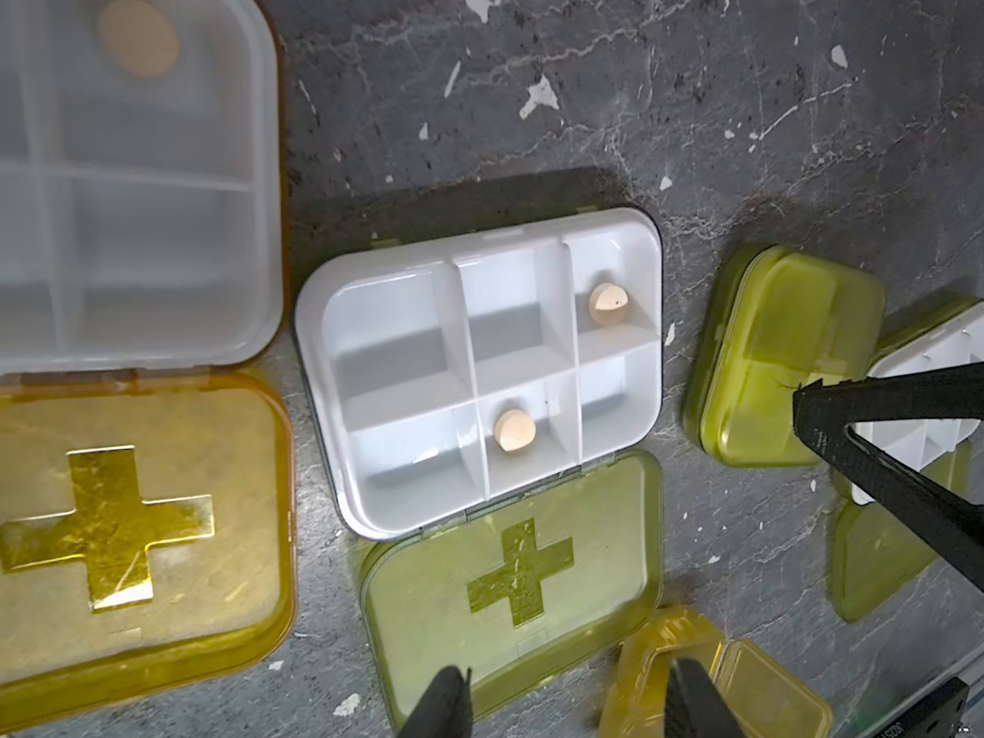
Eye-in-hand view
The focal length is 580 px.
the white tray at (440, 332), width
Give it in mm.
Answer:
approx. 89 mm
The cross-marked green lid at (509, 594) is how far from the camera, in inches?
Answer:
approx. 7.1 in
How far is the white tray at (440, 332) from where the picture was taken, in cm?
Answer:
approx. 13.7 cm
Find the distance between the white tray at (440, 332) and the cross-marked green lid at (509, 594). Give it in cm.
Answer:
approx. 8.7 cm
